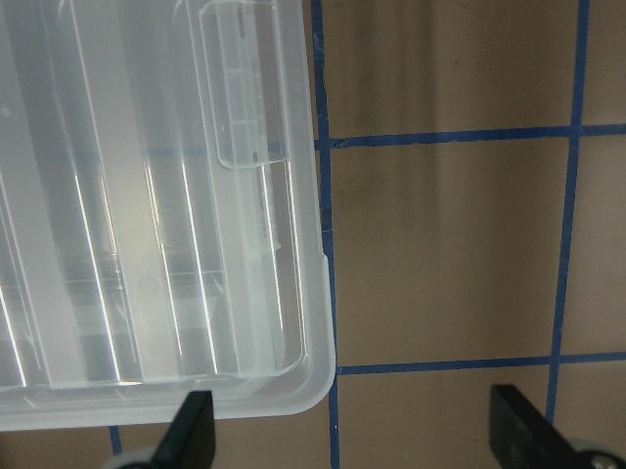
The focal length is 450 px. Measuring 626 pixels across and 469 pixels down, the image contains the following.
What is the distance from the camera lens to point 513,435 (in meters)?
0.13

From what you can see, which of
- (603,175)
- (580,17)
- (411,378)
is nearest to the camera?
(580,17)

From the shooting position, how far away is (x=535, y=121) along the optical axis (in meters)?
0.42

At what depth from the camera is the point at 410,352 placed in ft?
1.58

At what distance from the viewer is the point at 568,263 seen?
458 millimetres

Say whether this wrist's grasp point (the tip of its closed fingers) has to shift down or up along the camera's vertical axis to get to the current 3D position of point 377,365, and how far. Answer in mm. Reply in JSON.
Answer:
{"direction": "down", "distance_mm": 82}

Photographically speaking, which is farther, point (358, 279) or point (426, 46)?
point (358, 279)

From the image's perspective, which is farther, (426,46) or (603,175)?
(603,175)

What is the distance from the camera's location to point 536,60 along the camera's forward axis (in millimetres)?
408

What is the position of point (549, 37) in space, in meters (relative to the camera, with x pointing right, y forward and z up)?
(0.209, 0.403, 0.177)

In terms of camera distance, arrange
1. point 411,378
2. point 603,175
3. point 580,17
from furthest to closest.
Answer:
point 411,378 > point 603,175 > point 580,17

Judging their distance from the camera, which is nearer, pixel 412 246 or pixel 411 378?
pixel 412 246

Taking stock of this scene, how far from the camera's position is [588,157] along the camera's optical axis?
0.43 m

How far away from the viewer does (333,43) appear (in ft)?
1.32

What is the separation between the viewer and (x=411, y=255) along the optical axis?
45.5 centimetres

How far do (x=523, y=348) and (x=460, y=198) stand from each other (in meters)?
0.18

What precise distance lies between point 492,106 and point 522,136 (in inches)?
1.61

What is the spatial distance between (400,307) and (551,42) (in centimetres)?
28.3

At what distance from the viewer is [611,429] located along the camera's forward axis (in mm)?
509

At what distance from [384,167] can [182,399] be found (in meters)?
0.27

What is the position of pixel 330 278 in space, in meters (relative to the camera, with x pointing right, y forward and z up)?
(0.016, 0.462, -0.044)

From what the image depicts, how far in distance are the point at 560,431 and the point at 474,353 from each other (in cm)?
14.5

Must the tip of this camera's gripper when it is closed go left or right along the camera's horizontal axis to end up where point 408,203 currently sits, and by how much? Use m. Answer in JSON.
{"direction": "right", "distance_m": 0.079}

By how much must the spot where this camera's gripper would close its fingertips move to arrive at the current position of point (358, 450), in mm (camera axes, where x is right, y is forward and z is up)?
(38, 354, -186)

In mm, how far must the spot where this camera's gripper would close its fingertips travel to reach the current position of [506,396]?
53

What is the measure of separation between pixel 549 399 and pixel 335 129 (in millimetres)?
376

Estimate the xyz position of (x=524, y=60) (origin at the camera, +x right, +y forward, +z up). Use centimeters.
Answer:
(19.0, 40.8, 15.9)
